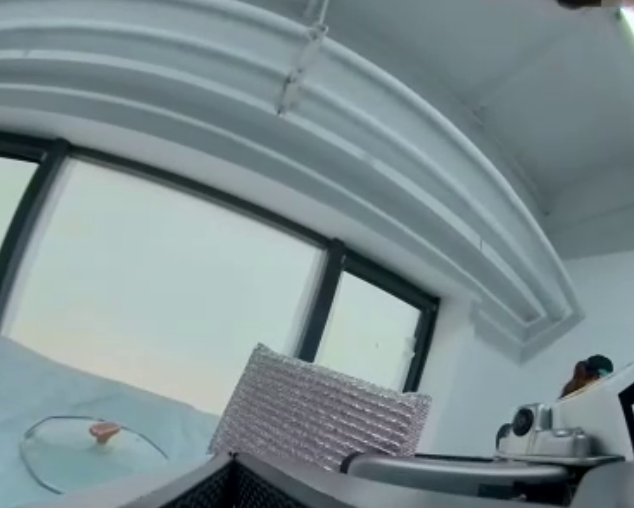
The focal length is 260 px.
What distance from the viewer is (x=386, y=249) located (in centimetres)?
153.6

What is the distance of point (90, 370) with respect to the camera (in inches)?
34.17

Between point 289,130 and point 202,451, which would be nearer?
point 202,451

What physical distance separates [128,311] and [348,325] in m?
1.244

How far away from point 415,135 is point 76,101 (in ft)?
5.033

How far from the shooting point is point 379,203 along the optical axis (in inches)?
58.06

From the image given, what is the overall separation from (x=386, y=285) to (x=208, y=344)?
114.0 cm

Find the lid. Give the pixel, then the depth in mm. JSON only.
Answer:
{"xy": [92, 451], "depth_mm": 272}

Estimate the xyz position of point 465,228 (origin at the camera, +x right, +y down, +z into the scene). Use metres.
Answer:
(0.847, -0.166, 1.525)

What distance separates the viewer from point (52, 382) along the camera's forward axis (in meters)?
0.429

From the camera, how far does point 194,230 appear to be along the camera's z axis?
4.310 ft

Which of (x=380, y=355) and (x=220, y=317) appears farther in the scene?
(x=380, y=355)

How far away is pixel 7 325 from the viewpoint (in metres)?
0.700

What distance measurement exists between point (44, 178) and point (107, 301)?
2.616 feet

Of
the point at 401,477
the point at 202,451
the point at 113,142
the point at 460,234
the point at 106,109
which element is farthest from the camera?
the point at 460,234

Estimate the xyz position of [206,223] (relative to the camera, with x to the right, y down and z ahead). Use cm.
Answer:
(-58.6, -18.5, 135.4)

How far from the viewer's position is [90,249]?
1.032m

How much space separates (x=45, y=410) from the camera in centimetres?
29.9
